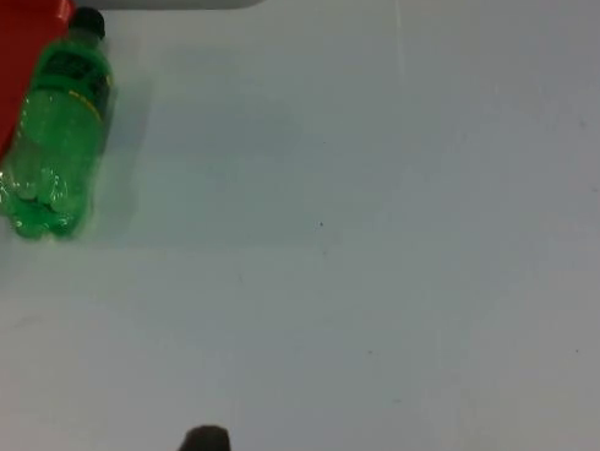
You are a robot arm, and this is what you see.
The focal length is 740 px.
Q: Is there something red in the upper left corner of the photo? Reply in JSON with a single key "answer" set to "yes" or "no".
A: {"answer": "yes"}
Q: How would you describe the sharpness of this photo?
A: Slightly soft and grainy
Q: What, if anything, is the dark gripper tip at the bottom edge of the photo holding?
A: Nothing visible
Q: Please determine how far apart the spot at pixel (x=119, y=126) and the bottle at (x=53, y=142) are. (in millimetres)
A: 97 millimetres
Q: distance camera the bottle at (x=53, y=142)
(in millimetres)
A: 522 millimetres
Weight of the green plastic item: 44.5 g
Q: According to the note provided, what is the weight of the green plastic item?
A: The green plastic item weighs 44.5 g.
Q: Compute the depth of the spot at pixel (x=392, y=12) in camera coordinates. (in millimetres)
A: 730 millimetres
Q: At what distance from the camera does the spot at pixel (x=402, y=28) appear? (in millimetres)
A: 710 millimetres
